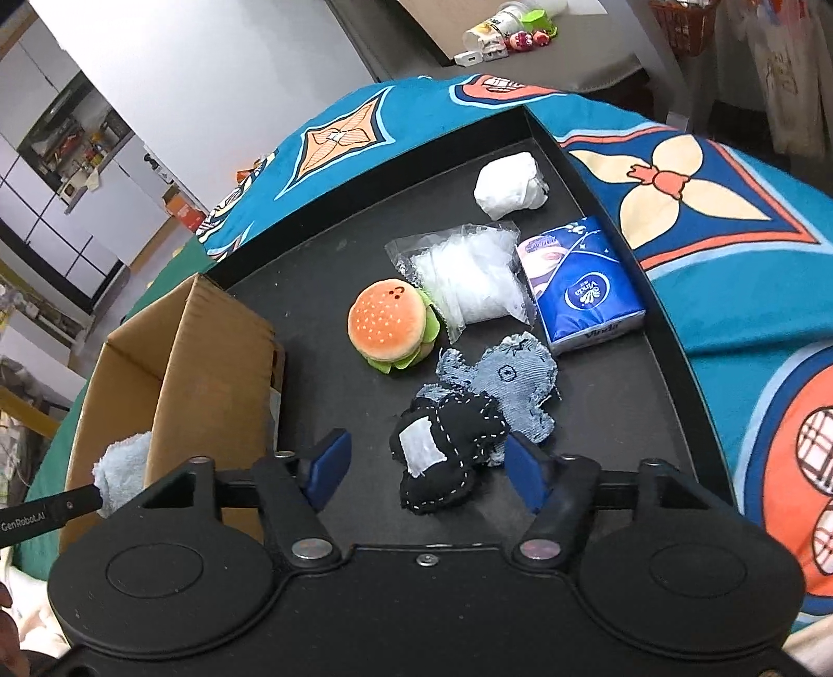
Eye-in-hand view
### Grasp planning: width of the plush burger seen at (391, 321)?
4.8 centimetres

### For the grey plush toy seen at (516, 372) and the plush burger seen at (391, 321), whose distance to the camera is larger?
the plush burger

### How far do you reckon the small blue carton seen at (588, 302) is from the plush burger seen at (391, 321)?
10.2 centimetres

